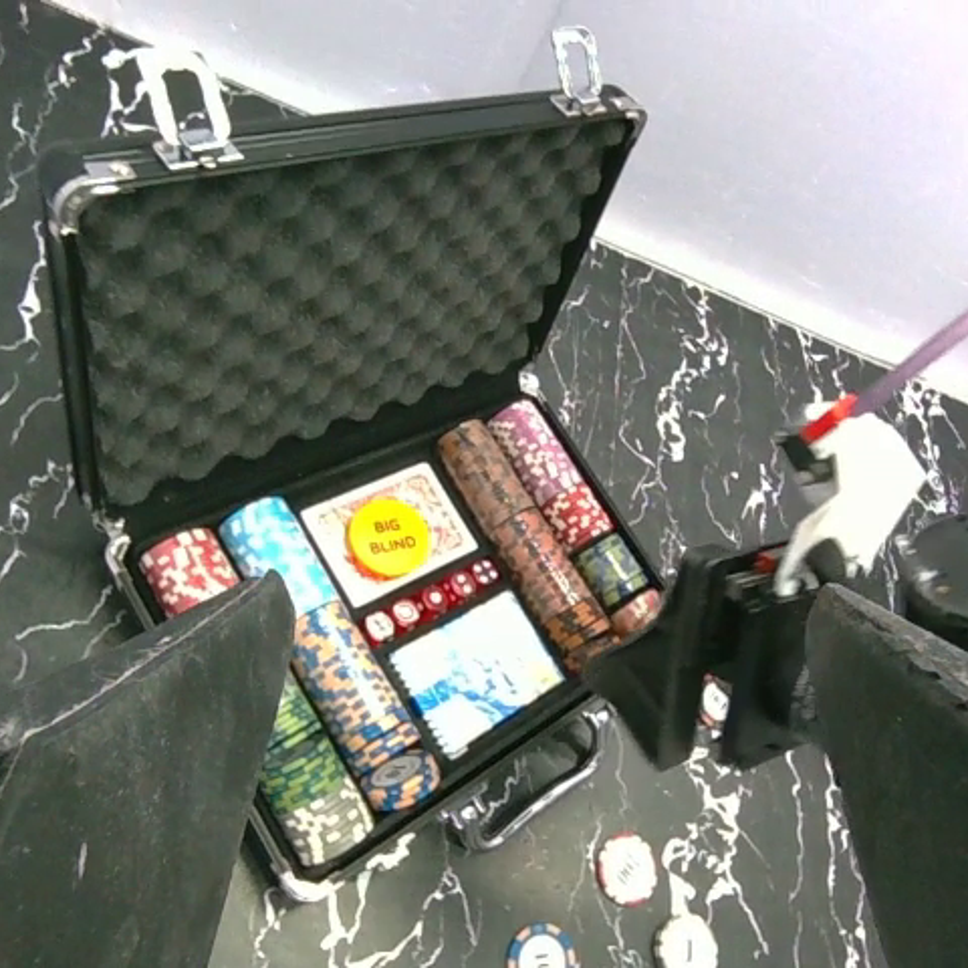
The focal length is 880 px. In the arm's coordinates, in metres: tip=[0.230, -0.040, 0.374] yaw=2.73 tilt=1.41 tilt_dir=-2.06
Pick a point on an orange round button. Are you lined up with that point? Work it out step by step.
Orange round button: pixel (386, 529)
Going straight down, the gripper lands at: (225, 852)
Error right in the picture ≈ 0.053 m
Error up in the picture ≈ 0.177 m
Picture right, in the arm's axes = (cos(yaw), sin(yaw)) = (cos(2.73), sin(2.73)) = (-0.916, 0.400)
Picture up, in the arm's axes = (-sin(yaw), cos(yaw)) = (-0.400, -0.916)
Move = error right * picture right + error up * picture up = 0.053 * (-0.916, 0.400) + 0.177 * (-0.400, -0.916) = (-0.119, -0.141) m
Target = tip + move = (0.230, -0.040) + (-0.119, -0.141) = (0.111, -0.181) m
Length of the move = sqrt((-0.119)^2 + (-0.141)^2) = 0.185 m
Lined up (within 0.02 m)? 0.185 >= 0.02, so no
